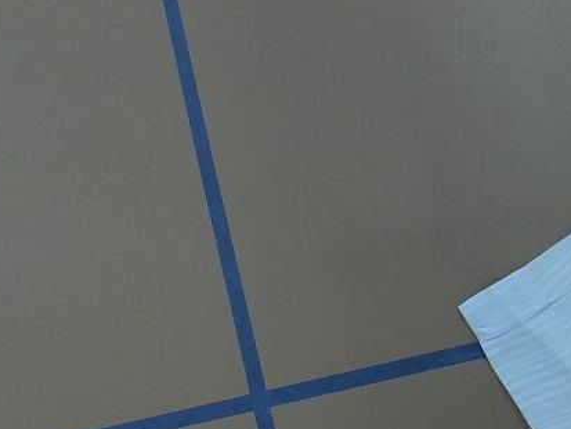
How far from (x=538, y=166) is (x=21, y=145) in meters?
0.33

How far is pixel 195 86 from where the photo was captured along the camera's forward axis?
435 millimetres

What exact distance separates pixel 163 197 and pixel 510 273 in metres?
0.22

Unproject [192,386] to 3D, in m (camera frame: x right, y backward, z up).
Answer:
(-0.055, -0.377, -0.103)

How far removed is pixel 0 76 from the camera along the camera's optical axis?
0.44 metres

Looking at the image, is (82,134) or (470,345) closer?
(470,345)

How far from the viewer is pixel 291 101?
43.1 cm

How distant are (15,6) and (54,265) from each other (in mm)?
193

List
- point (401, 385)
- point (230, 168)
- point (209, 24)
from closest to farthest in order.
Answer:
1. point (401, 385)
2. point (230, 168)
3. point (209, 24)

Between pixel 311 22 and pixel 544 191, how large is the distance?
187 millimetres

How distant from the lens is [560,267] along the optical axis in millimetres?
395

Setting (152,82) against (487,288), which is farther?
(152,82)

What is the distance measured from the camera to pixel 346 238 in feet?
1.32

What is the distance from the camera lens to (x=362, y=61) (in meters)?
0.44

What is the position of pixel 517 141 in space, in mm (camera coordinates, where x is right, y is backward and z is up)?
(146, -420, 45)

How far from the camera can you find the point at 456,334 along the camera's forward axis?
38.4 centimetres

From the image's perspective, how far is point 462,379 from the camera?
1.235ft

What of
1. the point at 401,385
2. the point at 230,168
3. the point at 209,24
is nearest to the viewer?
the point at 401,385

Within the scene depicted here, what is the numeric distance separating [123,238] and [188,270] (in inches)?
1.86

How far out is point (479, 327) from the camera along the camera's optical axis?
0.38m

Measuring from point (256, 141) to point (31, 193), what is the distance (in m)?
0.15

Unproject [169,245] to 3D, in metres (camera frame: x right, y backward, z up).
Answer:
(-0.073, -0.403, -0.020)

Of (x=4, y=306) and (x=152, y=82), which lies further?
(x=152, y=82)
